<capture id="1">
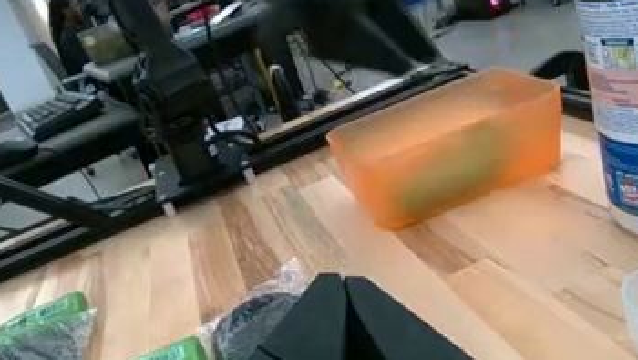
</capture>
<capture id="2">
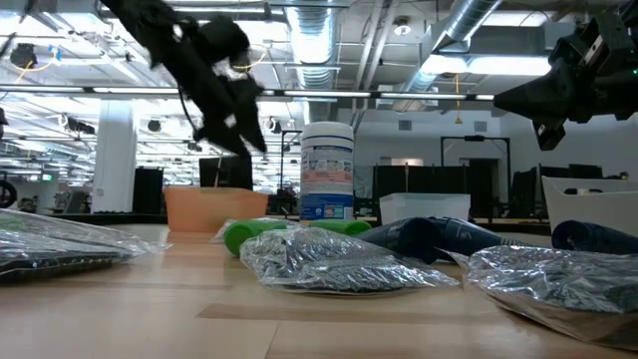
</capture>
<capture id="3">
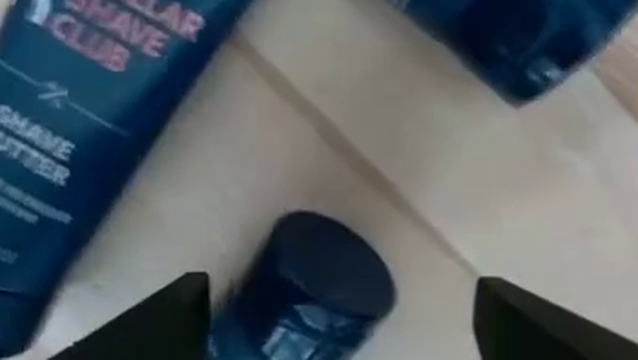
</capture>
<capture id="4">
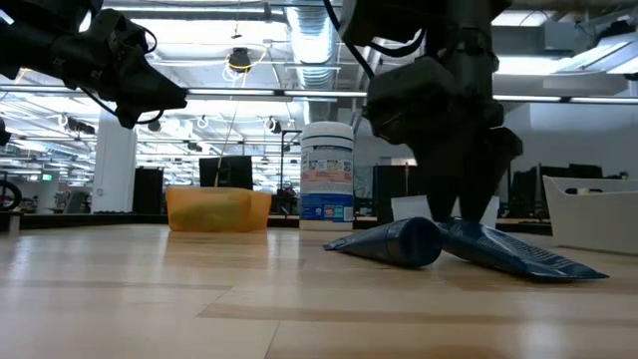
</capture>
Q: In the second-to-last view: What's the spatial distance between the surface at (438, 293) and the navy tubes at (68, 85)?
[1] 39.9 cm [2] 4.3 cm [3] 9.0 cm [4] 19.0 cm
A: [3]
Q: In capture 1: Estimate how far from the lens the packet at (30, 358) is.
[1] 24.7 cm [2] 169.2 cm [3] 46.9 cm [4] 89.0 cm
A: [3]
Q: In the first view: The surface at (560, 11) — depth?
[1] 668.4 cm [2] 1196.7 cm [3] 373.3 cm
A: [3]
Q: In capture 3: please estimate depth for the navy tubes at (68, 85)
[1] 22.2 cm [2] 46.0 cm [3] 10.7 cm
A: [3]
